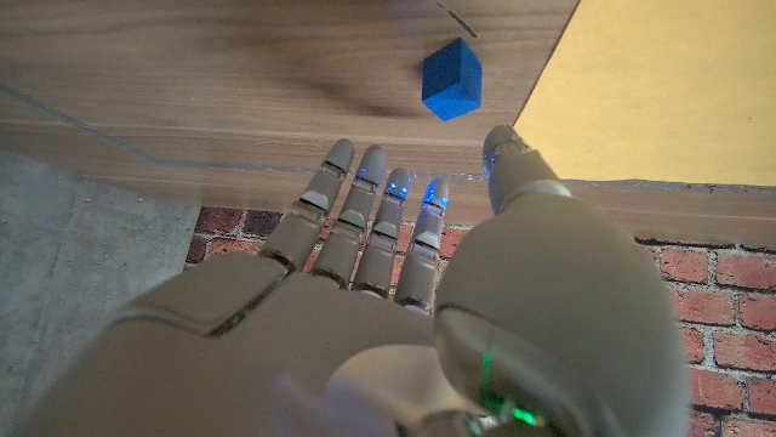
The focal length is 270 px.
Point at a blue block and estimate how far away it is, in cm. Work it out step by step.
Position in the image: (451, 66)
Endpoints: (423, 100), (480, 65)
Size in pixels = √((480 − 423)² + (100 − 65)²) = 67 px
Physical size ≈ 3.5 cm
Depth = focal length × physical size / size in pixels = 270 × 3.5 / 67 = 14.1 cm
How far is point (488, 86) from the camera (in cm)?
16.9
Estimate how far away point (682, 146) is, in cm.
21.2
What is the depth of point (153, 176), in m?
0.41
